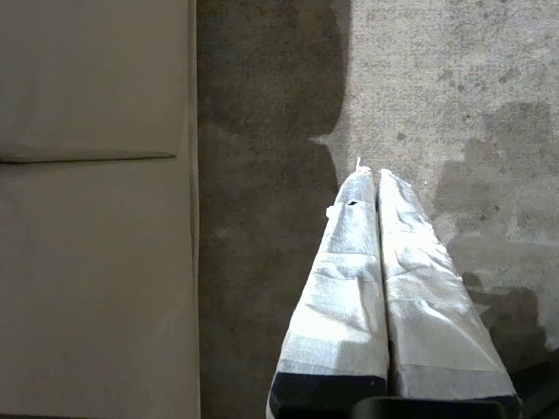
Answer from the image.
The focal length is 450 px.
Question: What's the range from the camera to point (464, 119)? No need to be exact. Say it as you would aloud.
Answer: four hundred ninety-six millimetres

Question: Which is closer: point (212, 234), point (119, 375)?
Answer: point (119, 375)

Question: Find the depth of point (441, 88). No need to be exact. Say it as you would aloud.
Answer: four hundred ninety-six millimetres

